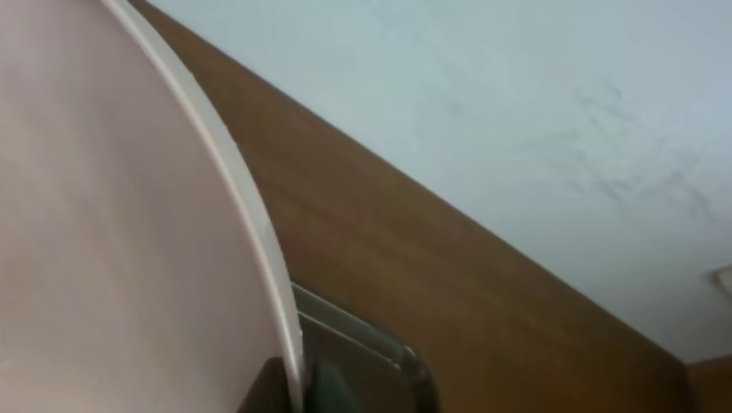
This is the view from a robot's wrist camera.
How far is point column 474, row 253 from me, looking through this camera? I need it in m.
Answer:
Somewhere near 0.638 m.
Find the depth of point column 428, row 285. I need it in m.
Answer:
Roughly 0.551 m from the viewpoint.
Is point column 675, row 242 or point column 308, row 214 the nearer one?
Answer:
That would be point column 308, row 214.
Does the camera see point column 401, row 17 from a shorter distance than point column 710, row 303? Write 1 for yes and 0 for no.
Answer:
1
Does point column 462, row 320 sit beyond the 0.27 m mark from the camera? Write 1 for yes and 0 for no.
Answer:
1
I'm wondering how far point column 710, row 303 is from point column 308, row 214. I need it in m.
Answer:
About 0.599 m apart.
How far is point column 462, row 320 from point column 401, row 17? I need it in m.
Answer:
It's about 0.298 m.
